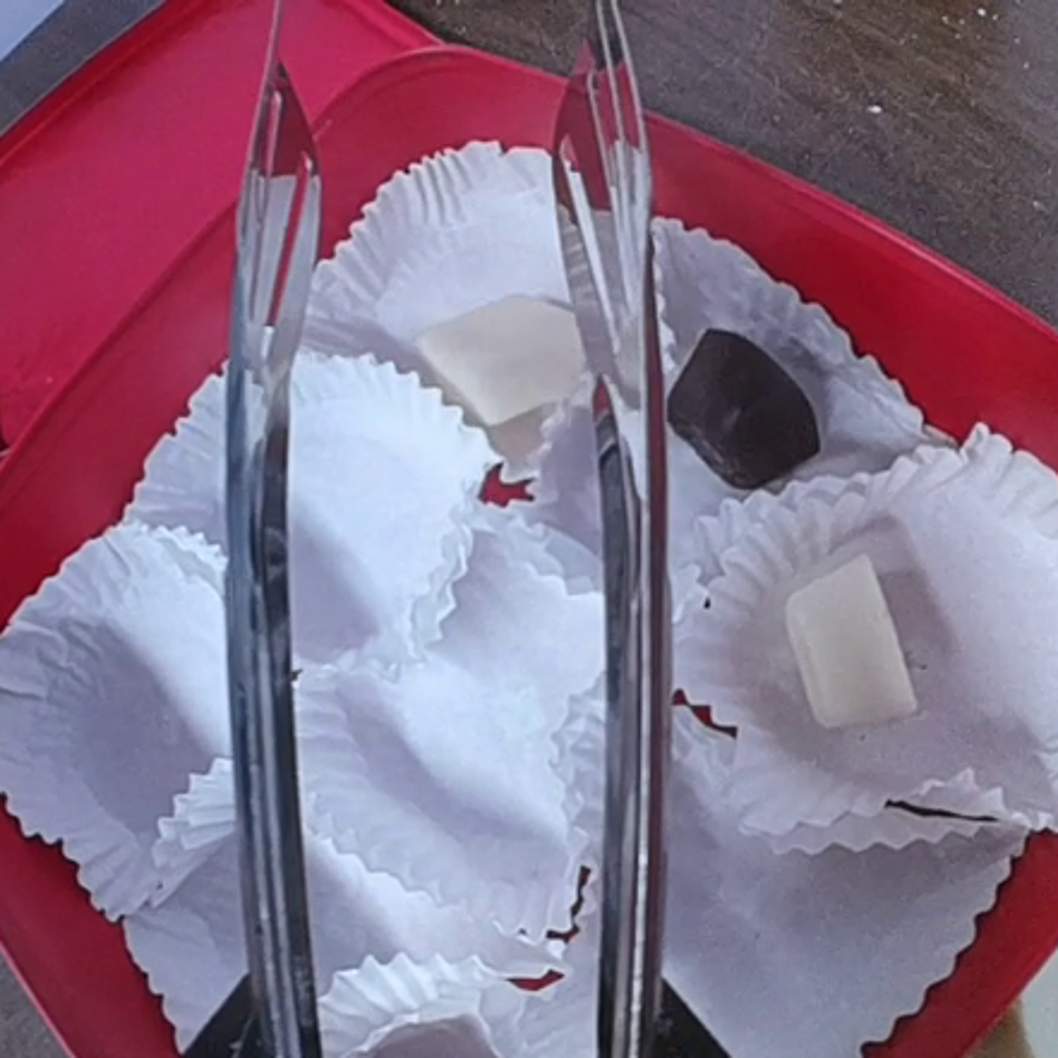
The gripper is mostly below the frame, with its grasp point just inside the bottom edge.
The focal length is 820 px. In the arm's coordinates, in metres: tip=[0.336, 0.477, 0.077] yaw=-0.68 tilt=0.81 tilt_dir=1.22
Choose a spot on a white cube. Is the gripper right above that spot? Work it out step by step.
White cube: at (845, 646)
Spot straight below the gripper: (518, 968)
Error right in the image: about 0.056 m
Error up in the image: about 0.048 m
Image right, in the arm's axes = (cos(yaw), sin(yaw)) = (cos(-0.68), sin(-0.68)) = (0.778, -0.629)
Image up, in the arm's axes = (-sin(yaw), cos(yaw)) = (0.629, 0.778)
Move = error right * image right + error up * image up = 0.056 * (0.778, -0.629) + 0.048 * (0.629, 0.778) = (0.074, 0.002) m
Target = tip + move = (0.336, 0.477) + (0.074, 0.002) = (0.410, 0.479) m
Length of the move = sqrt(0.074^2 + 0.002^2) = 0.074 m
Lined up (within 0.02 m)? 0.074 >= 0.02, so no
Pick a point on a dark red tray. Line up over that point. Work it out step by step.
Dark red tray: at (972, 358)
Spot straight below the gripper: (518, 968)
Error right in the image: about 0.085 m
Error up in the image: about 0.088 m
Image right, in the arm's axes = (cos(yaw), sin(yaw)) = (cos(-0.68), sin(-0.68)) = (0.778, -0.629)
Image up, in the arm's axes = (-sin(yaw), cos(yaw)) = (0.629, 0.778)
Move = error right * image right + error up * image up = 0.085 * (0.778, -0.629) + 0.088 * (0.629, 0.778) = (0.121, 0.015) m
Target = tip + move = (0.336, 0.477) + (0.121, 0.015) = (0.457, 0.492) m
Length of the move = sqrt(0.121^2 + 0.015^2) = 0.122 m
Lined up before the move (within 0.02 m)? 0.122 >= 0.02, so no
